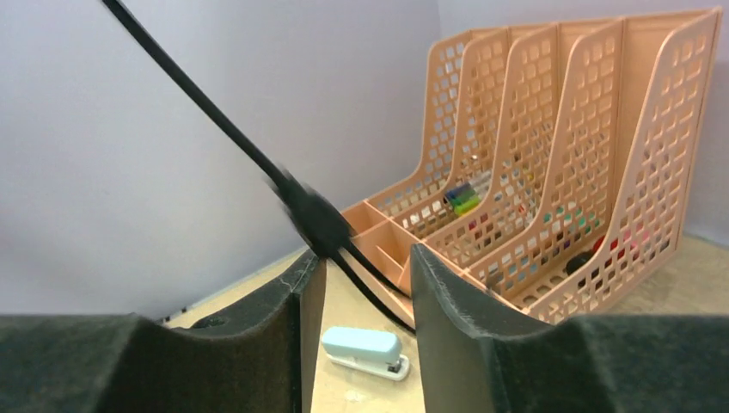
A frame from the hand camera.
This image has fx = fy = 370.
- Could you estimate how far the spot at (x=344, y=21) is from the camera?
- 25.5 in
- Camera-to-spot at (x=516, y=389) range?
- 2.0 in
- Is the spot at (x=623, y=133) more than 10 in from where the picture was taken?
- yes
